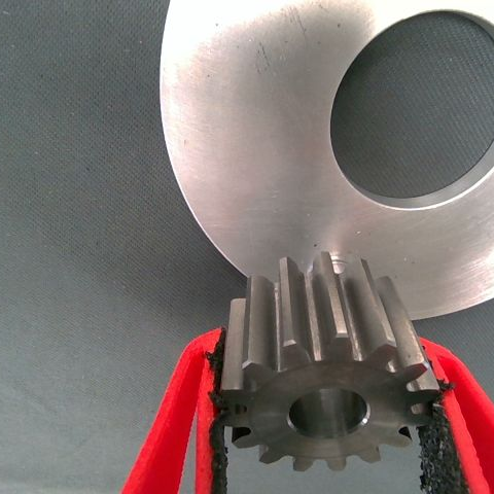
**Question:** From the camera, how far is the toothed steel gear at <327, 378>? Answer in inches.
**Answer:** 2.9 inches

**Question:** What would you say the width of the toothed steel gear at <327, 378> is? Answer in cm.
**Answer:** 3.7 centimetres

